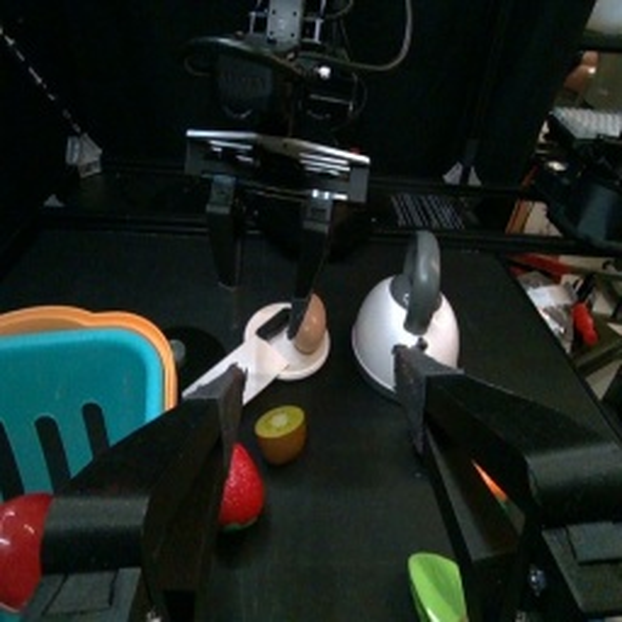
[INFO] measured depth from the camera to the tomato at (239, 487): 12.7 in
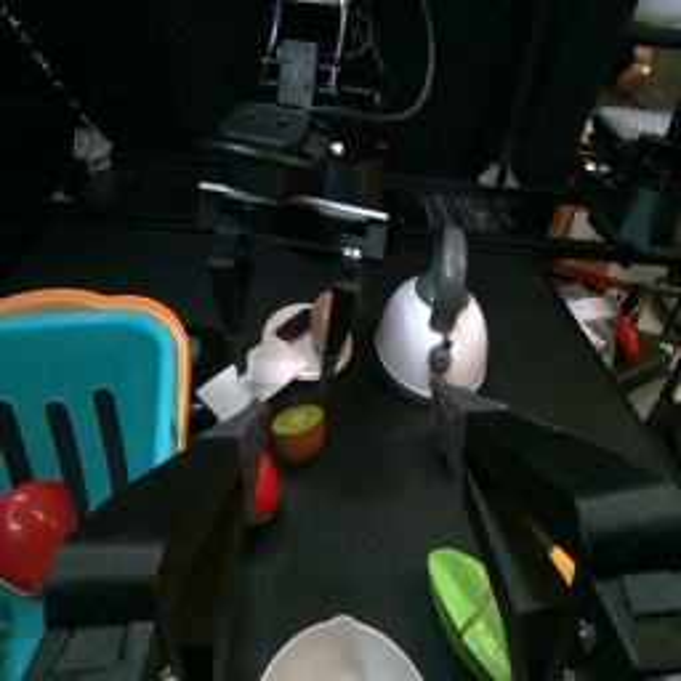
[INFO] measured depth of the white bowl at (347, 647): 11.3 in
